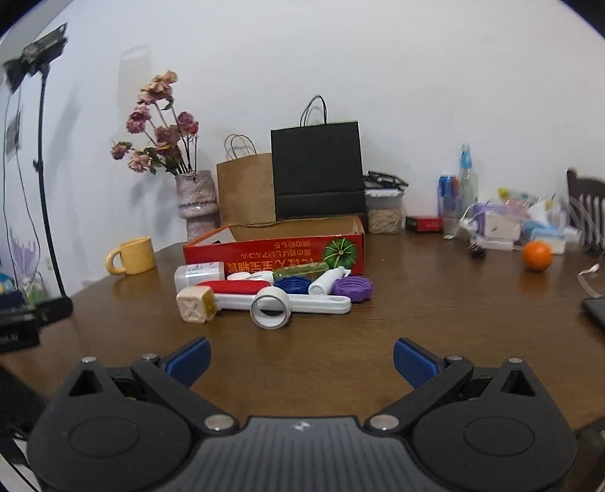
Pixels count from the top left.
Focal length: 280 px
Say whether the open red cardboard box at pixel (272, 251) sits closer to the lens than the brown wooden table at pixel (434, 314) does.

no

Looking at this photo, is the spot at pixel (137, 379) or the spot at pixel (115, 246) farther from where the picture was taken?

the spot at pixel (115, 246)

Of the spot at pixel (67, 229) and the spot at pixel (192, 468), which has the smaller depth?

the spot at pixel (192, 468)

